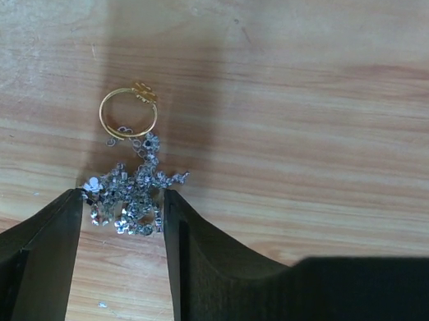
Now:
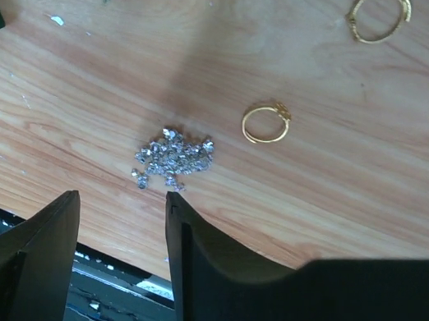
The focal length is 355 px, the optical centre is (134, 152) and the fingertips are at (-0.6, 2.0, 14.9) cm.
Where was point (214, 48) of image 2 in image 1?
[34, 24]
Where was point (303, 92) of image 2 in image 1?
[167, 50]
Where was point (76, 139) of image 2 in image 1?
out of view
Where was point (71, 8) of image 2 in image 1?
out of view
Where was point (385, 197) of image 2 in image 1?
[326, 160]
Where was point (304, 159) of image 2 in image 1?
[206, 138]
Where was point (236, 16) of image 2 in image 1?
out of view
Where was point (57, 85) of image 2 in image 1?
out of view
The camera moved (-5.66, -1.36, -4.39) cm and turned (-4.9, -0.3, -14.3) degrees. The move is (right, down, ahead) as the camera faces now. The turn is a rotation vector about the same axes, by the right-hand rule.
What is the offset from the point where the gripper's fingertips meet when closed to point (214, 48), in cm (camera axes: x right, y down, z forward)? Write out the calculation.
Match in image 1: (34, 24)
Lens distortion: small
Without the rotation = (34, 24) rotated by (4.9, 0.3, 14.3) degrees = (72, -33)
Parallax in x = 72 - 214 = -142 px
Pixels from centre = 72 - 134 = -62 px
Depth = (focal length × move right - pixels from centre × move ahead) / parallax = (355 × (-5.66) - (-62) × (-4.39)) / (-142) = (-2009.3 - 272.18) / (-142) = -2281.48 / (-142) = 16.1 cm
Right of the camera = (x - centre x) × depth / focal length = (214 - 134) × 16.1 / 355 = 3.6 cm
Down from the camera = (y - centre y) × depth / focal length = (48 - 152) × 16.1 / 355 = -4.7 cm
From the fingertips = (right, down, depth) - fingertips = (3.6, -4.7, 16.1) - (-0.6, 2.0, 14.9) = (4.2, -6.7, 1.2) cm
Would the fingertips close on that exact spot? no
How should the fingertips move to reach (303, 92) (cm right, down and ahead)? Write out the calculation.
Match in image 1: (167, 50)
Lens distortion: small
Without the rotation = (167, 50) rotated by (4.9, 0.3, 14.3) degrees = (199, 28)
Parallax in x = 199 - 303 = -104 px
Pixels from centre = 199 - 134 = 65 px
Depth = (focal length × move right - pixels from centre × move ahead) / parallax = (355 × (-5.66) - 65 × (-4.39)) / (-104) = (-2009.3 - (-285.35)) / (-104) = -1723.95 / (-104) = 16.6 cm
Right of the camera = (x - centre x) × depth / focal length = (303 - 134) × 16.6 / 355 = 7.9 cm
Down from the camera = (y - centre y) × depth / focal length = (92 - 152) × 16.6 / 355 = -2.8 cm
From the fingertips = (right, down, depth) - fingertips = (7.9, -2.8, 16.6) - (-0.6, 2.0, 14.9) = (8.5, -4.8, 1.7) cm
Would the fingertips close on that exact spot? no
